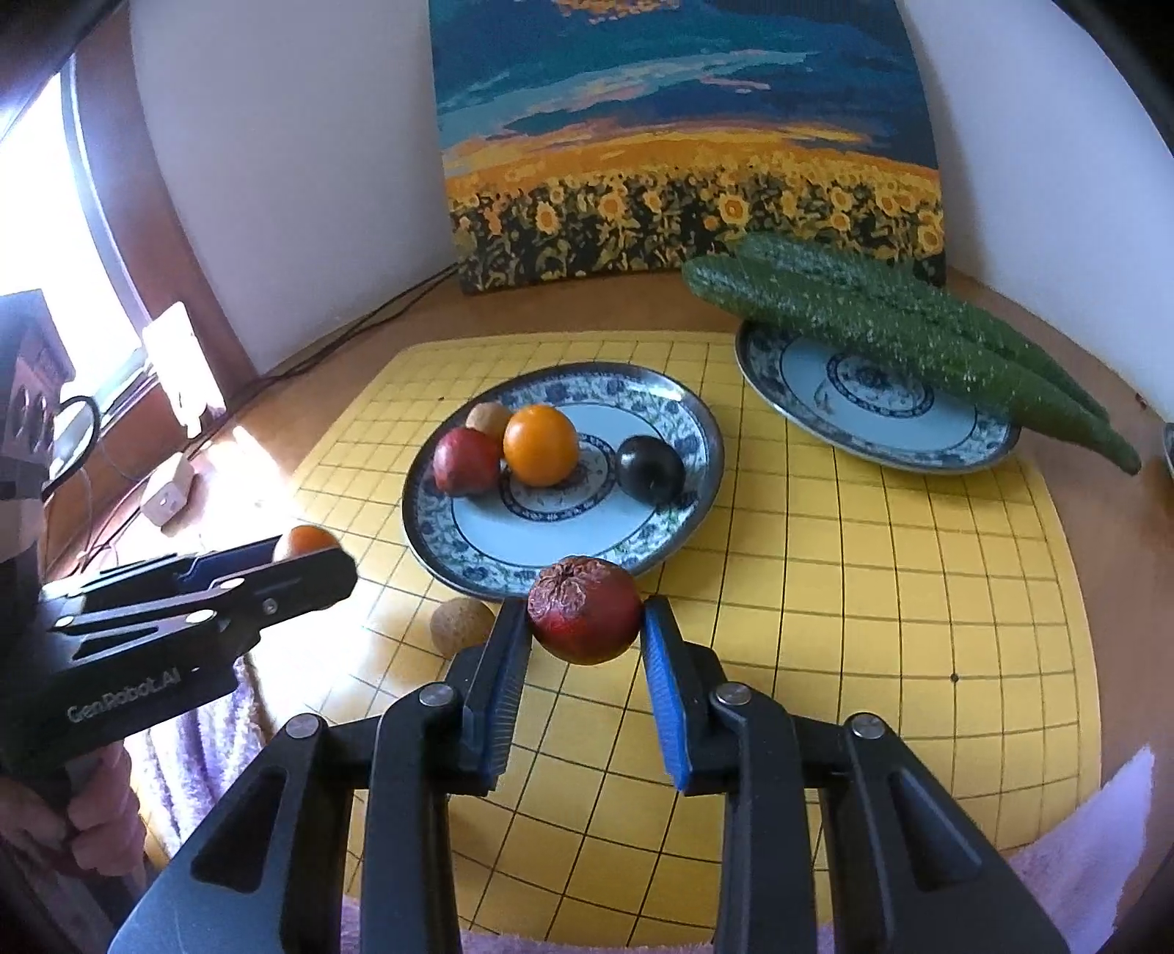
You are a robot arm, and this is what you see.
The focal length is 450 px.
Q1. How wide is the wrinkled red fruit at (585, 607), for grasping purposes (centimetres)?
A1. 2.9

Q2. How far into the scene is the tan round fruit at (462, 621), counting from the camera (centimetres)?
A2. 14.5

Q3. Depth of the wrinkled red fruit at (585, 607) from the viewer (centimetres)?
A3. 10.7

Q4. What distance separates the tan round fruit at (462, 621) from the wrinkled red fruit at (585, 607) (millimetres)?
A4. 58

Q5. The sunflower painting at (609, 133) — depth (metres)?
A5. 0.313

